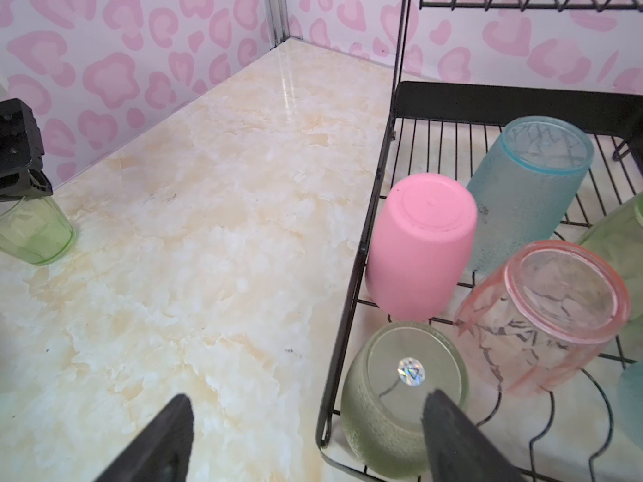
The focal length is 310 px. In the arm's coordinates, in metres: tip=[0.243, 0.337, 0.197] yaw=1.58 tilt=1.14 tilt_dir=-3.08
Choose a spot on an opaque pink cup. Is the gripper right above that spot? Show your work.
Opaque pink cup: pixel (425, 225)
Spot straight below the gripper: (333, 465)
Offset right in the picture ≈ 0.072 m
Offset up in the picture ≈ 0.112 m
Picture right, in the arm's axes = (cos(yaw), sin(yaw)) = (cos(1.58), sin(1.58)) = (-0.009, 1.000)
Picture up, in the arm's axes = (-sin(yaw), cos(yaw)) = (-1.000, -0.009)
Move = offset right · picture right + offset up · picture up = 0.072 · (-0.009, 1.000) + 0.112 · (-1.000, -0.009) = (-0.113, 0.071) m
Target = tip + move = (0.243, 0.337) + (-0.113, 0.071) = (0.130, 0.408) m
Distance to move = √((-0.113)² + 0.071²) = 0.133 m
Lined up (within 0.02 m)? 0.133 ≥ 0.02, so no
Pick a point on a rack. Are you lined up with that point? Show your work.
Rack: pixel (447, 121)
Spot straight below the gripper: (333, 465)
Offset right in the picture ≈ 0.176 m
Offset up in the picture ≈ 0.359 m
Picture right, in the arm's axes = (cos(yaw), sin(yaw)) = (cos(1.58), sin(1.58)) = (-0.009, 1.000)
Picture up, in the arm's axes = (-sin(yaw), cos(yaw)) = (-1.000, -0.009)
Move = offset right · picture right + offset up · picture up = 0.176 · (-0.009, 1.000) + 0.359 · (-1.000, -0.009) = (-0.361, 0.173) m
Target = tip + move = (0.243, 0.337) + (-0.361, 0.173) = (-0.118, 0.510) m
Distance to move = √((-0.361)² + 0.173²) = 0.400 m
Lined up (within 0.02 m)? 0.400 ≥ 0.02, so no
